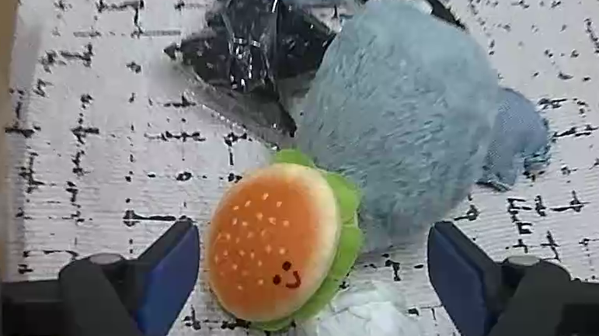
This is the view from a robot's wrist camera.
Q: After a 180-degree roll of the camera about its lens axis, is the blue-grey plush near (399, 107) pictured to the left or right of the burger plush near (283, 237)?
A: left
Q: Numbering the items starting from the image's right edge, which gets number 1, the burger plush near (283, 237) or the blue-grey plush near (399, 107)?
A: the blue-grey plush
